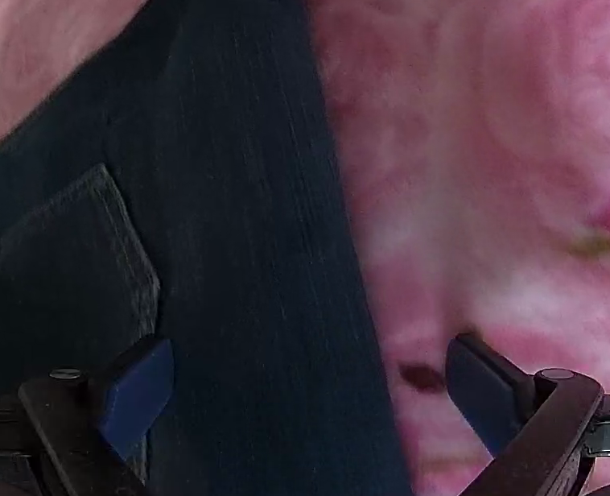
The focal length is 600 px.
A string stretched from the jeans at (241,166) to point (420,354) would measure 7.8 cm.
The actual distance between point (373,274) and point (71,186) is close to 12.2 cm.
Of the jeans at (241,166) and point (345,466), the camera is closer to point (345,466).
